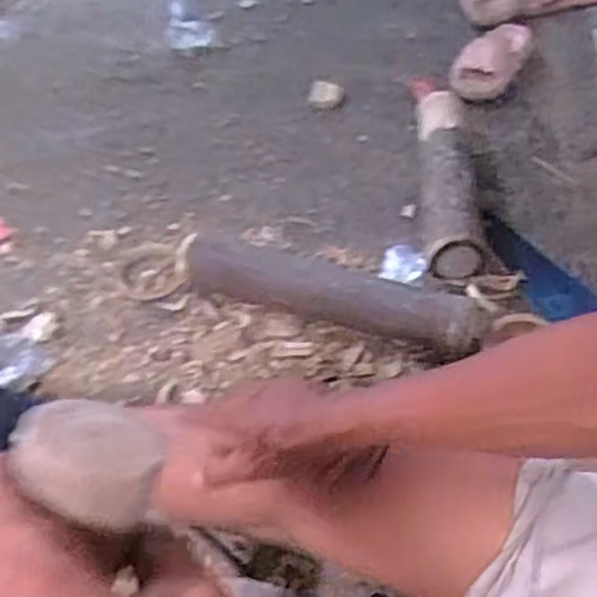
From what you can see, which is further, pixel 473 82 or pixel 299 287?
pixel 473 82

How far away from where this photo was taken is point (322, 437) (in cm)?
54.9

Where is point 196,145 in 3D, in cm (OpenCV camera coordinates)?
(-14.3, -22.0, 119.9)

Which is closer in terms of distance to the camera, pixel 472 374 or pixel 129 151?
pixel 472 374

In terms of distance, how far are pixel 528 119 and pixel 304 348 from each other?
1.690ft

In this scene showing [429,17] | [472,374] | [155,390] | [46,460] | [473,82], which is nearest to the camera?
[46,460]

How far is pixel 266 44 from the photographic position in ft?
4.47

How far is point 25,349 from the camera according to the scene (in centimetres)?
95.9

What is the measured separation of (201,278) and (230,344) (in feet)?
0.31

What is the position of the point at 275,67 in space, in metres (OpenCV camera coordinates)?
(-0.029, -0.370, 1.318)

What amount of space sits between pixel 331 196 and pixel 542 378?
69.4 cm

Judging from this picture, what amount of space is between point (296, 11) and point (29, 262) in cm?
66.0

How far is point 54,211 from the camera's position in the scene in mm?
1121

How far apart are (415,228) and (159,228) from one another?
0.34m

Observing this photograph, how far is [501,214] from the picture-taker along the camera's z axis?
102.3 cm

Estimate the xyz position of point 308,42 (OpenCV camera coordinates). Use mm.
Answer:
(24, -421, 1347)

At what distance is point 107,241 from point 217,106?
0.30 meters

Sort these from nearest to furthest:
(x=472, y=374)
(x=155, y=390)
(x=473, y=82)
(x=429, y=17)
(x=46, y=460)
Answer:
(x=46, y=460) < (x=472, y=374) < (x=155, y=390) < (x=473, y=82) < (x=429, y=17)

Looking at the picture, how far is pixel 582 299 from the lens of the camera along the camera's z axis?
0.94 metres

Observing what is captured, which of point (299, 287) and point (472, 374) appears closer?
point (472, 374)

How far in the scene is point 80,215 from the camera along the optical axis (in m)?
1.11

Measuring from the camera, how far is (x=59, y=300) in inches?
39.82

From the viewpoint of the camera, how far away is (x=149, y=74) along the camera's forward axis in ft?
4.34
